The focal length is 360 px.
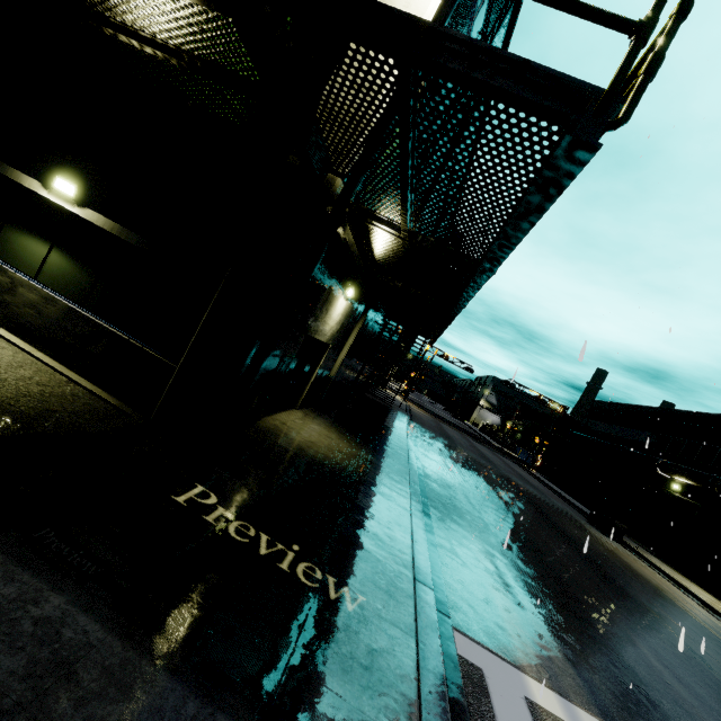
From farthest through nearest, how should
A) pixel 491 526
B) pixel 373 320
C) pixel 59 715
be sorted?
1. pixel 373 320
2. pixel 491 526
3. pixel 59 715

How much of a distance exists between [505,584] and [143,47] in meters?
11.2

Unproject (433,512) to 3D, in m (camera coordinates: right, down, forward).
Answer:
(1.98, 4.13, 9.84)

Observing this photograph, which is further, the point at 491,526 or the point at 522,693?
the point at 491,526

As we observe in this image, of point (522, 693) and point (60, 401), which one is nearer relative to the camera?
point (522, 693)

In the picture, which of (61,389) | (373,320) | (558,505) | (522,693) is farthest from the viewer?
(558,505)

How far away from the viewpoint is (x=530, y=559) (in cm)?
1023

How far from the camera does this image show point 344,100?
13.3ft

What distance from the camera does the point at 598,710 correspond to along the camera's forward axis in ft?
16.8

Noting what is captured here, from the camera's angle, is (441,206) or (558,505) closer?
(441,206)

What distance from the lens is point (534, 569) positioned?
377 inches

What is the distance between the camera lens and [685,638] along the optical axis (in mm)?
10625

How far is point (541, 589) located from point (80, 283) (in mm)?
11698

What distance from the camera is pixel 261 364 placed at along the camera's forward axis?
547 cm

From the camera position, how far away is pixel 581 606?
8.73 metres

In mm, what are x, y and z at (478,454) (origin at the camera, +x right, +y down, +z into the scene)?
(10241, 8183, 31359)

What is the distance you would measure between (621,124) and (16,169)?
373 inches

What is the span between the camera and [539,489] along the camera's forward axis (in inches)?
1160

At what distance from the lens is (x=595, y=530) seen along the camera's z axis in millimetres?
23328

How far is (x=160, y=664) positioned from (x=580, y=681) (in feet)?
20.9

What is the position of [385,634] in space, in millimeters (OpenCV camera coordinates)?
(279, 3023, 3973)

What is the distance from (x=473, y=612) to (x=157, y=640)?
16.8 ft

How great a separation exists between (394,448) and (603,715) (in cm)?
924
